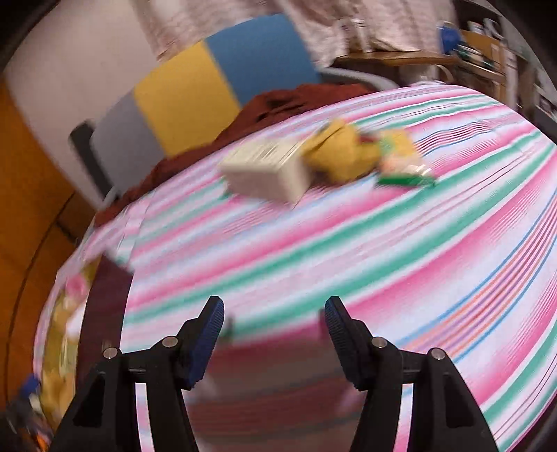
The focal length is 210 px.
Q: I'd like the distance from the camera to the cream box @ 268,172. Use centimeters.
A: 19.5 centimeters
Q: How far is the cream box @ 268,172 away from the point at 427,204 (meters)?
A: 0.152 meters
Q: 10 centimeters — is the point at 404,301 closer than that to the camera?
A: no
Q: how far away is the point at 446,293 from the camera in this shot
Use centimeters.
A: 10.7 centimeters
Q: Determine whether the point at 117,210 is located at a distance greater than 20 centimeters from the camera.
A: yes
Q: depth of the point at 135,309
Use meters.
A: 0.209 meters
